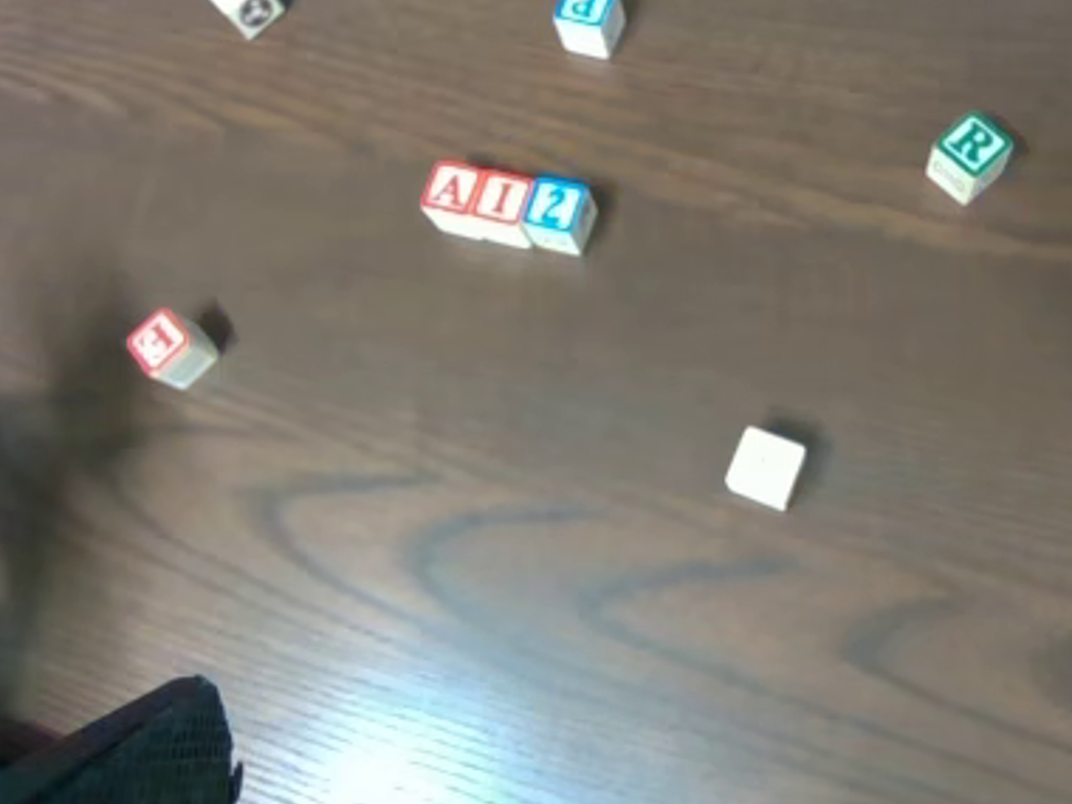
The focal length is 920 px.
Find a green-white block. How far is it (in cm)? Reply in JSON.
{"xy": [971, 150], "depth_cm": 47.0}
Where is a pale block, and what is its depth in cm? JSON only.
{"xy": [591, 9], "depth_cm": 52.5}
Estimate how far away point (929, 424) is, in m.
0.468
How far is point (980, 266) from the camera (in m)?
0.485
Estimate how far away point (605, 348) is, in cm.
50.5
